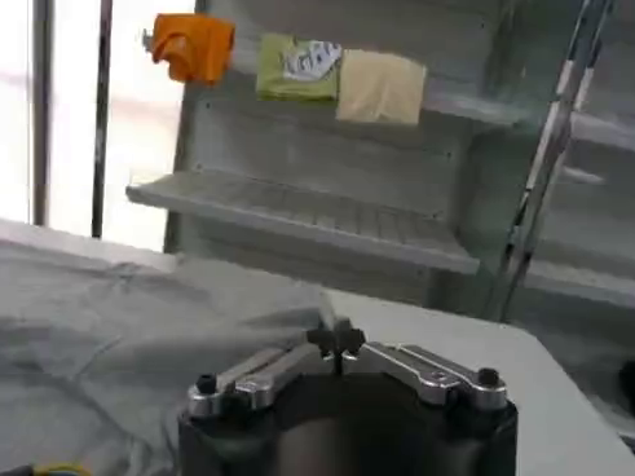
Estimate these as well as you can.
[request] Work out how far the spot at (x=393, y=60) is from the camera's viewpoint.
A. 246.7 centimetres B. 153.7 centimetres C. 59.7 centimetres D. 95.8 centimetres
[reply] D
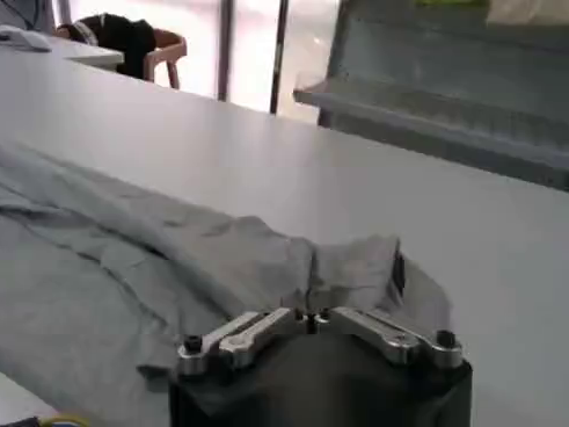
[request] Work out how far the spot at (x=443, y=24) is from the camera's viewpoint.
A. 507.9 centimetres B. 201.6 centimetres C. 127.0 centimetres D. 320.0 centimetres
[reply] C
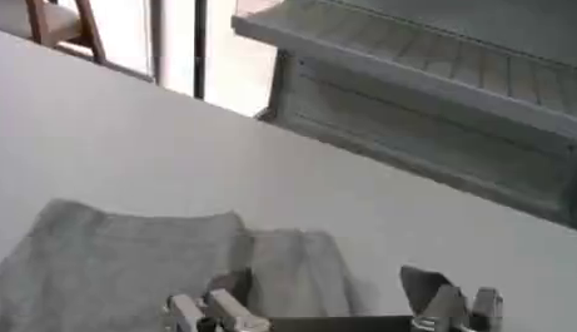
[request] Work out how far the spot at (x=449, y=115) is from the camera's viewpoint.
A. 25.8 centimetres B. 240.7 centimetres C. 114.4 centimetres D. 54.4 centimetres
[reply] C
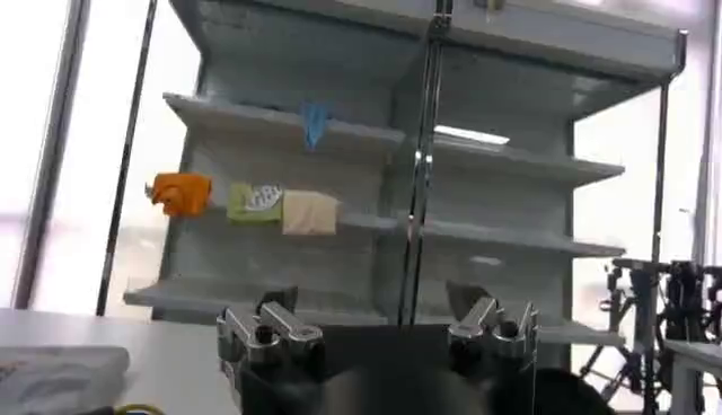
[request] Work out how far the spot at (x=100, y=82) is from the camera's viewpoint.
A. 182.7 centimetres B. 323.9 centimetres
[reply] A
